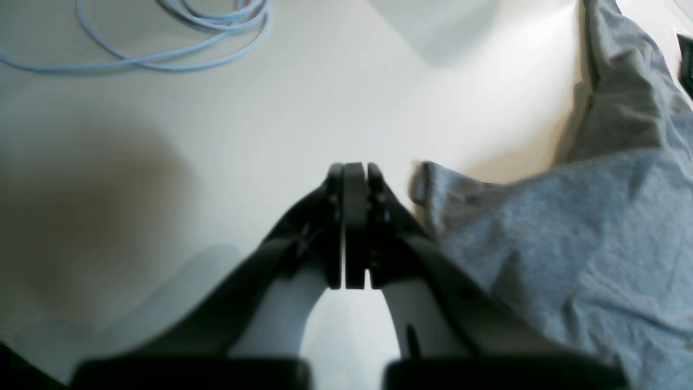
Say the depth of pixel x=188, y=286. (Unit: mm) 203 mm.
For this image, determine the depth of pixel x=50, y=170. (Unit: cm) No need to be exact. 20 cm.
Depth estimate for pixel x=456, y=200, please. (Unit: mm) 270 mm.
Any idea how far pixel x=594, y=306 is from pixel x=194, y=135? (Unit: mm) 363 mm.
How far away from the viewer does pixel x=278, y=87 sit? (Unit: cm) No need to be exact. 27 cm.
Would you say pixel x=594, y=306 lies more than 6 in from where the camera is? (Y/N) Y.
